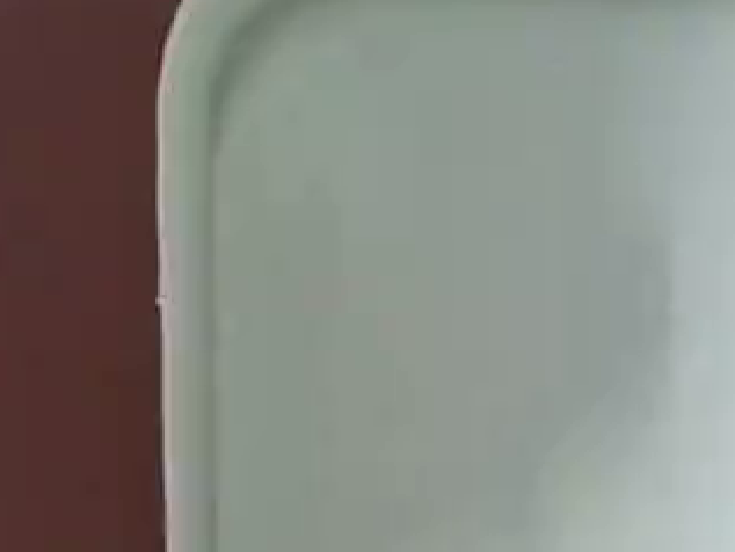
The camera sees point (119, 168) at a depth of 16.2cm.
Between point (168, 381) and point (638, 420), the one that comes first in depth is point (168, 381).
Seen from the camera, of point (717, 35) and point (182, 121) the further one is point (717, 35).
